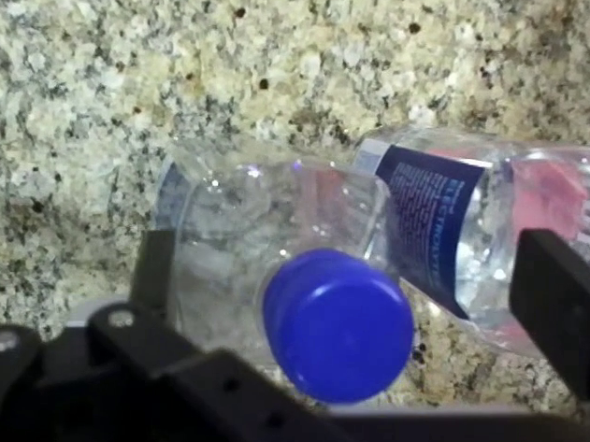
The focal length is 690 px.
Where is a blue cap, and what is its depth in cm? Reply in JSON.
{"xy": [334, 302], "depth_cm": 14.2}
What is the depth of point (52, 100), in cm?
29.9
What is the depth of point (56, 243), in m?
0.309
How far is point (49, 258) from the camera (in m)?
0.309
